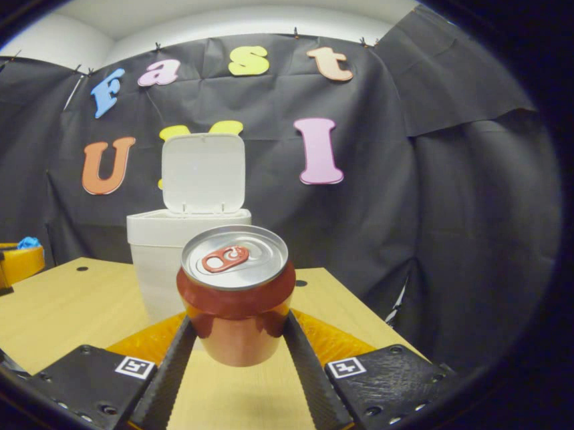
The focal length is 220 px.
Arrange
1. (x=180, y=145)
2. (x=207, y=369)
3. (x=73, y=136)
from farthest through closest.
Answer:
(x=73, y=136), (x=180, y=145), (x=207, y=369)

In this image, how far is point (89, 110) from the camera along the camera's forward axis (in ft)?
2.038

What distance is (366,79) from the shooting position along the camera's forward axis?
775mm

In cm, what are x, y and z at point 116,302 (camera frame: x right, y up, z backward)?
(-44.9, -27.9, -39.5)

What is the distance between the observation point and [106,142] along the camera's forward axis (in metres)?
0.673

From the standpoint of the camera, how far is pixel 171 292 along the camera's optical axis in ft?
0.907

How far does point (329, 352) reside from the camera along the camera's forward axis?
83 mm

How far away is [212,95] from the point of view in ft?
2.505

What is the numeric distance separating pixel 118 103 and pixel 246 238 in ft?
3.808

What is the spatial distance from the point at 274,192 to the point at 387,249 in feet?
1.829

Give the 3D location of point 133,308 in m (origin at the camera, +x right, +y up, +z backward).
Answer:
(-0.382, -0.280, -0.394)

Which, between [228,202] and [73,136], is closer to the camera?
[228,202]

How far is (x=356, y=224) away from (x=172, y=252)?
730 mm

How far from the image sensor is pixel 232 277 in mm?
89

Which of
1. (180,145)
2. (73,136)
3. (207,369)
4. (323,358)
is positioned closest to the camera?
(323,358)

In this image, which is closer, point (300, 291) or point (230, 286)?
point (230, 286)

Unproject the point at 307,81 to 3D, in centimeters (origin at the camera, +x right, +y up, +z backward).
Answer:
(13.3, 68.4, -79.1)

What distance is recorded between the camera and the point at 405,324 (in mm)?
797

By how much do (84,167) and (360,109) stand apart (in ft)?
4.339

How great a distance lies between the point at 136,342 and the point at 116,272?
0.762m

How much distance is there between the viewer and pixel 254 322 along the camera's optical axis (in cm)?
9.2

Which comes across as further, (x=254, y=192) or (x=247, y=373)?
(x=254, y=192)

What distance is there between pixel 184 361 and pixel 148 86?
1.166m
